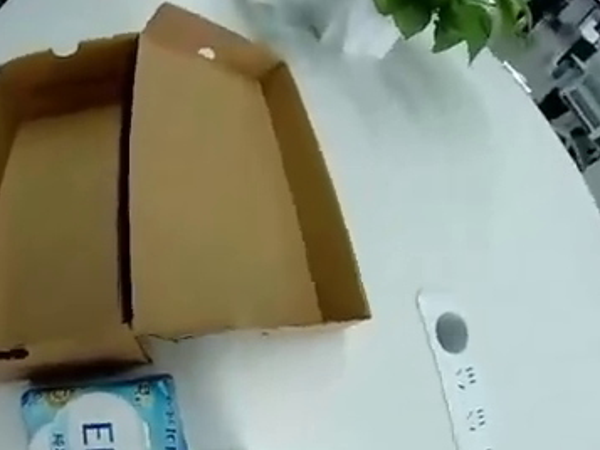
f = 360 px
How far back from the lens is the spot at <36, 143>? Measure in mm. 291 millimeters.
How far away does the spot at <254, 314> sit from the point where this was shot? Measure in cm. 22 centimeters.
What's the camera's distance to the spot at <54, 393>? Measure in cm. 15 centimeters.
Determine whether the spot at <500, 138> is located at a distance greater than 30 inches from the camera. No.
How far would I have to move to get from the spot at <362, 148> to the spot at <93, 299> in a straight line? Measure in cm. 31 centimeters.
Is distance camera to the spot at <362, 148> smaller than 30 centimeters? No.
